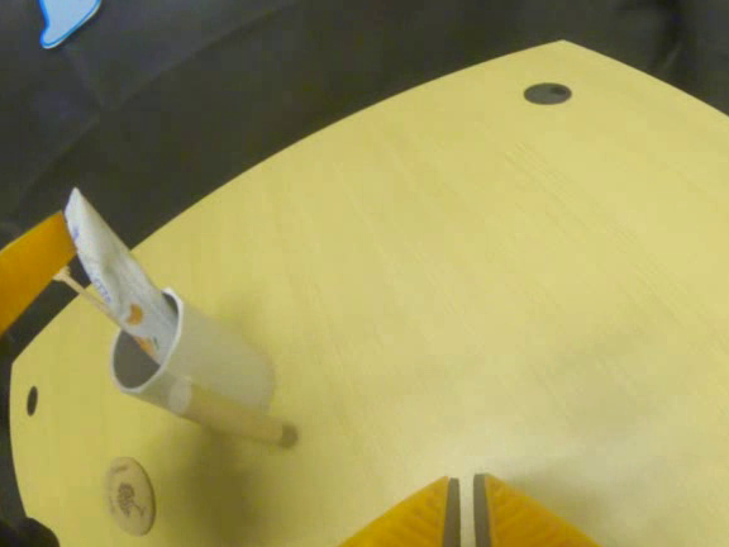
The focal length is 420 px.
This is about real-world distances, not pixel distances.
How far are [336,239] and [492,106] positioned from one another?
0.236 metres

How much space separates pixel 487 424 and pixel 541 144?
0.278 metres

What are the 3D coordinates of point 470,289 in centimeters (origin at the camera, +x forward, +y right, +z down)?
(27.2, 7.0, 1.1)

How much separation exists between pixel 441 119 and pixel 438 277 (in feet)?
0.768

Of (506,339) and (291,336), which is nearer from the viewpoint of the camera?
(506,339)

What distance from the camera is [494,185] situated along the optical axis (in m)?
0.325

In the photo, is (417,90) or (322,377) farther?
(417,90)

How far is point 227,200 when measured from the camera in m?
0.479

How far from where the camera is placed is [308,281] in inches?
13.22

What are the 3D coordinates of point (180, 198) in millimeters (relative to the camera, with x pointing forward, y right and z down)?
(566, -275, -130)

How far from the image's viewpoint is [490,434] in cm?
20.6

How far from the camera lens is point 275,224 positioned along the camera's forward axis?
1.325ft

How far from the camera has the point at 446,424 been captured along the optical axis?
22.0 centimetres

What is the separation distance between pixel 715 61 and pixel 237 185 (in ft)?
2.241

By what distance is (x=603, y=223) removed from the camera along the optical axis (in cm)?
26.1

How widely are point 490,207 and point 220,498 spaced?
319 millimetres

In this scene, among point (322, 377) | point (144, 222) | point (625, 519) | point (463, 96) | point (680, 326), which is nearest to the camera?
point (625, 519)

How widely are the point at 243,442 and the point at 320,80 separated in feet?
1.552

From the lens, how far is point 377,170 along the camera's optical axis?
0.398m

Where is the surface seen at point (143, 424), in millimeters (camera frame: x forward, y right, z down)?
(307, -203, 138)

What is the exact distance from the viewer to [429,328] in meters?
0.265

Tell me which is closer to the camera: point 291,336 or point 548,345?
point 548,345

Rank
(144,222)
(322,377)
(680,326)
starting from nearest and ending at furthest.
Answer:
(680,326) < (322,377) < (144,222)
